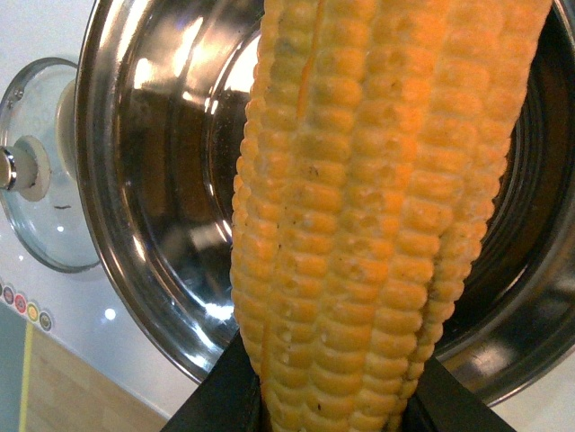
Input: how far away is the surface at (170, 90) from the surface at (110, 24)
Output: About 44mm.
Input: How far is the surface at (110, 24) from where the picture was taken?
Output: About 166mm.
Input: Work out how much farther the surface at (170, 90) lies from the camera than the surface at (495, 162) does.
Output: About 143mm.
